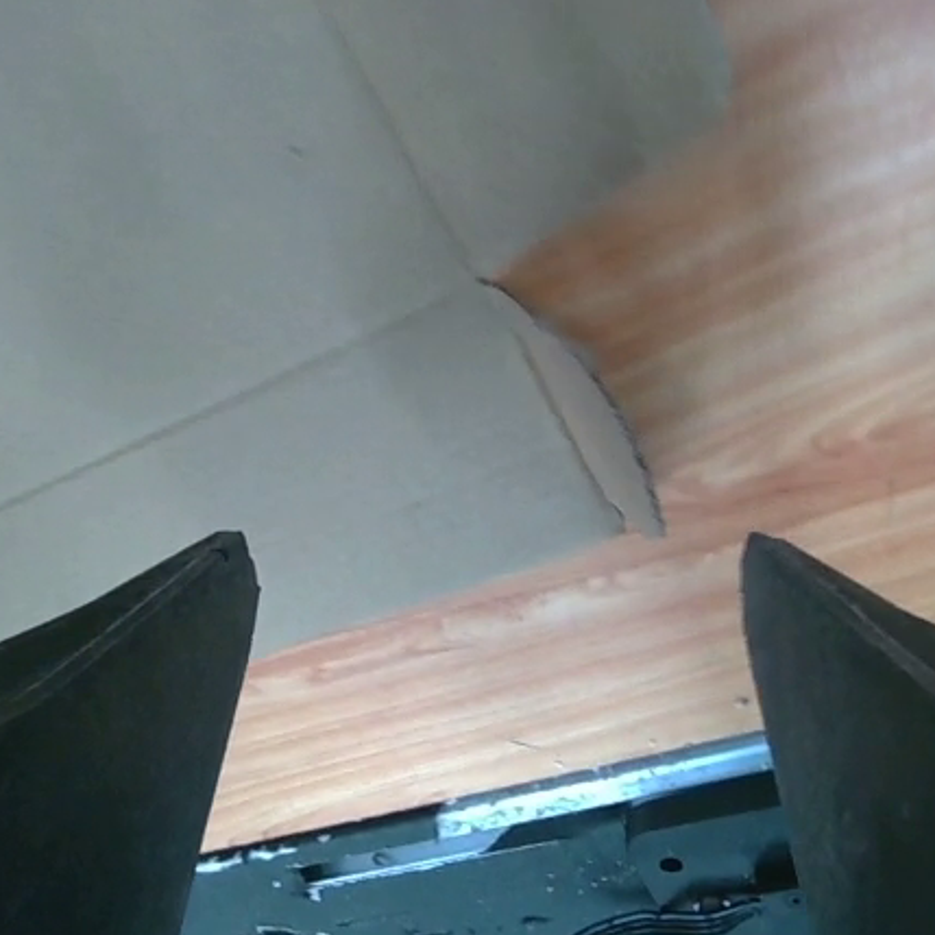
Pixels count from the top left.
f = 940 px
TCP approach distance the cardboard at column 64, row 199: 0.066 meters
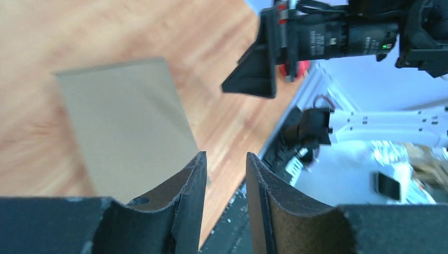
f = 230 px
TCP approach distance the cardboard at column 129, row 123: 0.211 meters
